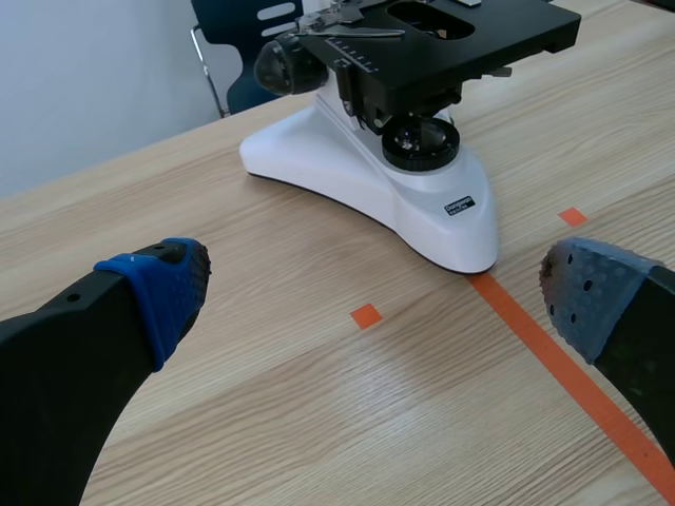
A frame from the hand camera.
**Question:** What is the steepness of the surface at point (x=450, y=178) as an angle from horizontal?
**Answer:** Approx. 50 deg

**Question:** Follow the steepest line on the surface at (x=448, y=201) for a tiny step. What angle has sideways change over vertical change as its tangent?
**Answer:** Approx. 75 deg

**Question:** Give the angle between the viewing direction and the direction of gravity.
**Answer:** Approx. 42 deg

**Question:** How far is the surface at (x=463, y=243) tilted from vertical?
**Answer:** Approx. 26 deg

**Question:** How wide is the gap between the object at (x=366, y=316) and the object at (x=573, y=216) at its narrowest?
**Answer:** Approx. 0.197m

